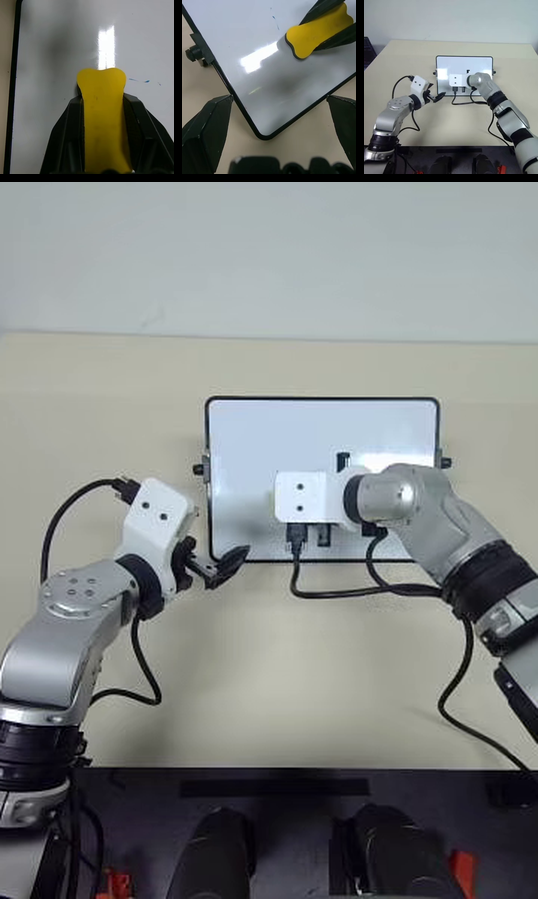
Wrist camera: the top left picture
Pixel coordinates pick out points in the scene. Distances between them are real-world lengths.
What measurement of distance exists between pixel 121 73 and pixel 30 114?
77 millimetres

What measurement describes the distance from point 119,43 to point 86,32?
3.1cm

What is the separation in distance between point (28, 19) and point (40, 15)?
11 mm

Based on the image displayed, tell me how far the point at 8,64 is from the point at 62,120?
0.080 m

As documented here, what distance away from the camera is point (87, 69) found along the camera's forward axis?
0.098 m

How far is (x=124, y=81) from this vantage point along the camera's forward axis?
0.096 metres

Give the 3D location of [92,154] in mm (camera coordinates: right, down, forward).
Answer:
(3, 36, 77)

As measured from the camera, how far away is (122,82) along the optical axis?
0.095 metres

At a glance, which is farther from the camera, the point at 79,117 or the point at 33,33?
the point at 33,33

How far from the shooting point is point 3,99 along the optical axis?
0.114 meters

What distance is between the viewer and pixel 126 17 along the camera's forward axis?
129 millimetres

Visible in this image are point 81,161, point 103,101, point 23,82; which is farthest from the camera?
point 23,82

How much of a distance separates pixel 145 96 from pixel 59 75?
0.074 meters

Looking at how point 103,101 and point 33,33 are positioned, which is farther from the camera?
point 33,33

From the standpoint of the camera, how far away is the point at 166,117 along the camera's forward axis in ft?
0.385

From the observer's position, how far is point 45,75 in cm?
11.8

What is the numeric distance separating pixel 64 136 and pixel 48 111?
0.055 meters

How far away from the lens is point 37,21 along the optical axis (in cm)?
12.5

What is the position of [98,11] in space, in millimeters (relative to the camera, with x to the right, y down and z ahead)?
(11, -69, 129)

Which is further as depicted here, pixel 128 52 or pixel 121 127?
pixel 128 52

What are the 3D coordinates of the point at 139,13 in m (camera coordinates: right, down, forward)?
(0.048, -0.068, 0.130)

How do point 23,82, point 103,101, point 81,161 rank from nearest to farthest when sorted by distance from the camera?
1. point 81,161
2. point 103,101
3. point 23,82

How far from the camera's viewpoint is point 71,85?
118 mm
